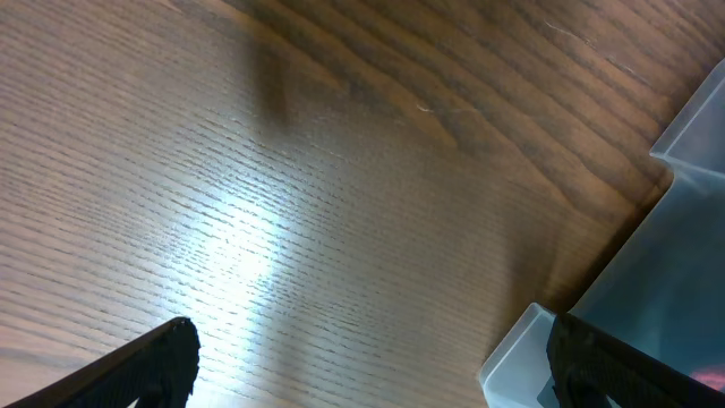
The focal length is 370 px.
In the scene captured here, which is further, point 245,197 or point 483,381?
point 483,381

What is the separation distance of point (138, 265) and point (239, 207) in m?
0.058

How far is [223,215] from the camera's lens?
0.581ft

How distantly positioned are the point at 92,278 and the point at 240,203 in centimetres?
8.2

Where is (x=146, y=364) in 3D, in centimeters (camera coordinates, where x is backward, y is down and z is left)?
(-7.6, 3.3, 4.5)

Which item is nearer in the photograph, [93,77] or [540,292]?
[93,77]

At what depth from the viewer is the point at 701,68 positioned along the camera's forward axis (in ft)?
0.620

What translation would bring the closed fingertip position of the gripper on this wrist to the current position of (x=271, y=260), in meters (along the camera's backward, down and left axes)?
(-0.092, -0.006, 0.047)

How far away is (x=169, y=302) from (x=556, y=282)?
0.711 ft

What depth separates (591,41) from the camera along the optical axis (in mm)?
176

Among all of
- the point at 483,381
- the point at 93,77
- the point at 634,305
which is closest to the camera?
the point at 93,77

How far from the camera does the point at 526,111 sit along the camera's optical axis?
18.3cm

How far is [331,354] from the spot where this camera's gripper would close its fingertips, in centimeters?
12.7

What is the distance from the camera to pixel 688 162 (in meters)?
0.194

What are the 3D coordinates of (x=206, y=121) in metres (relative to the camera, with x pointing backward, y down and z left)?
(-0.163, -0.037, 0.070)

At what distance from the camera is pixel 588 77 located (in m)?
0.182

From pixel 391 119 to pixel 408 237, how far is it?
2.44 inches

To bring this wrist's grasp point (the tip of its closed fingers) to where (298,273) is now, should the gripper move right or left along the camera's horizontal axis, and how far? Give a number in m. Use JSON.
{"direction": "left", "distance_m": 0.034}

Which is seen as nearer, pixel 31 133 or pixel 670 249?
pixel 31 133

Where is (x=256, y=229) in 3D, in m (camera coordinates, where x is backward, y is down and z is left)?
(-0.181, 0.012, 0.053)

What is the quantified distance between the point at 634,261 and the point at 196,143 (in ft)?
0.809

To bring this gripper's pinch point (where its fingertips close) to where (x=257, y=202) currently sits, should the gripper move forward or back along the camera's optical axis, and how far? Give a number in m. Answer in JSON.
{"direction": "forward", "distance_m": 0.082}

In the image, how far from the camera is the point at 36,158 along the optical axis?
0.158 meters

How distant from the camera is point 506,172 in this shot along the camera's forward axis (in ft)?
0.628

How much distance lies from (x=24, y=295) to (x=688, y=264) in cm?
33.8

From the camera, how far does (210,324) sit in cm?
19.3

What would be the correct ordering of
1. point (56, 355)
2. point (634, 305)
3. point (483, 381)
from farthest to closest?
1. point (483, 381)
2. point (634, 305)
3. point (56, 355)
